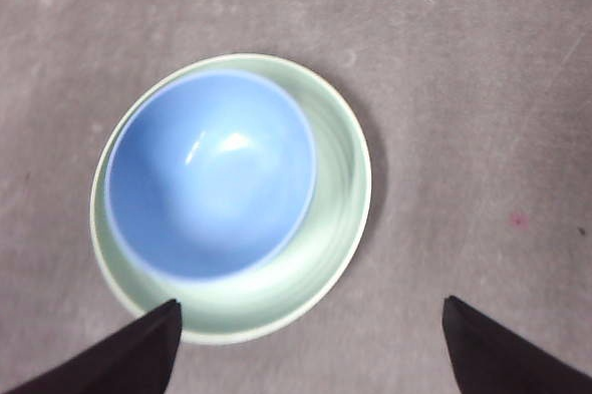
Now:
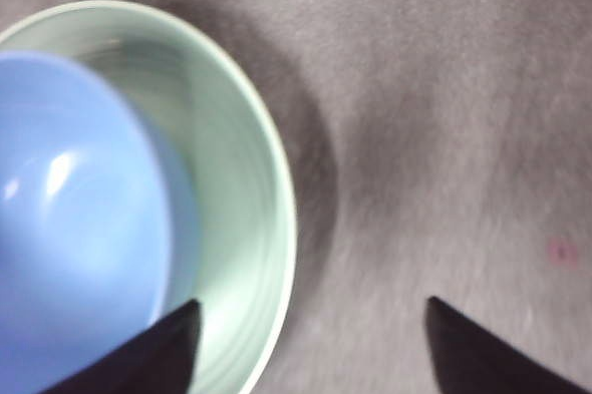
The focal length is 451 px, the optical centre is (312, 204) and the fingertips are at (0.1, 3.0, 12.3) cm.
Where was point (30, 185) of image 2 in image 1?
[200, 150]
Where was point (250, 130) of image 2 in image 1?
[337, 137]
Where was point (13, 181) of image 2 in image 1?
[196, 144]
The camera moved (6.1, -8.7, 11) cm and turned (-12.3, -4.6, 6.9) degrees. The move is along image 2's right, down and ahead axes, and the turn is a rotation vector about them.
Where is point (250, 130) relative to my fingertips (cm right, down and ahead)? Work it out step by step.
Same point in image 1: (337, 137)
Lens distortion: small
With the camera's turn undone = (337, 137) rotated by (12.3, 4.6, -6.9) degrees = (361, 27)
Shift in x = 361 − 250 = 111 px
Pixels from centre = 361 − 312 = 49 px
Depth = (focal length × move right − pixels from centre × move ahead) / shift = (451 × 6.1 − 49 × 11) / 111 = (2751.1 − 539) / 111 = 2212.1 / 111 = 19.9 cm
Right of the camera = (x − centre x) × depth / focal length = (250 − 312) × 19.9 / 451 = -2.7 cm
Down from the camera = (y − centre y) × depth / focal length = (130 − 204) × 19.9 / 451 = -3.3 cm
From the fingertips = (right, down, depth) − fingertips = (-2.7, -3.3, 19.9) − (0.1, 3.0, 12.3) = (-2.8, -6.3, 7.6) cm
Would closing now pinch that exact spot? no
